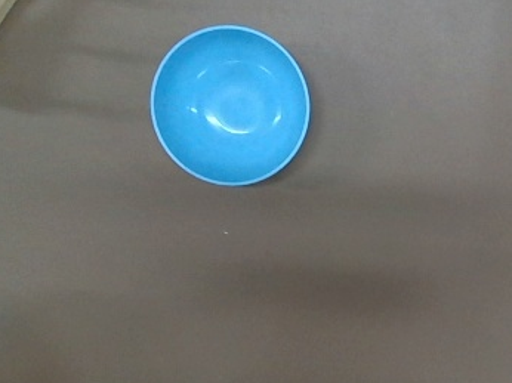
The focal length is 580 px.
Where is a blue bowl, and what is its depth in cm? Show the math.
Location: (230, 105)
Endpoints: (150, 105), (311, 105)
Size in the image = 311 − 150 = 161 px
Real size ≈ 13.7 cm
Distance = focal length × real size / size in the image = 580 × 13.7 / 161 = 49.4 cm
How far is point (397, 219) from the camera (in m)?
0.554
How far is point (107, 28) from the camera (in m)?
0.520
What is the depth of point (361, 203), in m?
0.551
